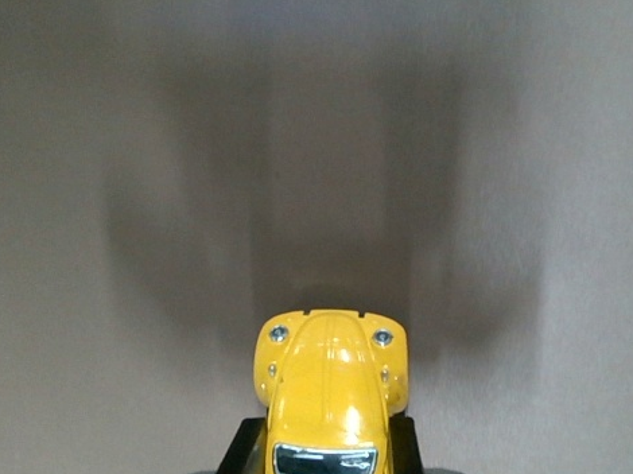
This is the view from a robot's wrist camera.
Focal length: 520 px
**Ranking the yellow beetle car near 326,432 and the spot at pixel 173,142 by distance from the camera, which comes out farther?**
spot at pixel 173,142

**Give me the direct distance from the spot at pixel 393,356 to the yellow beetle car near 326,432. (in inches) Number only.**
1.1

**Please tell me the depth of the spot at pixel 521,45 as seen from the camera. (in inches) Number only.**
5.7

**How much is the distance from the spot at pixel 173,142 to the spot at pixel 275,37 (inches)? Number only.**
1.8

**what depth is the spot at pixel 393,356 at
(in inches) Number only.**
5.9

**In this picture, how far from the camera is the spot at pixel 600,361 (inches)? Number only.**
6.1

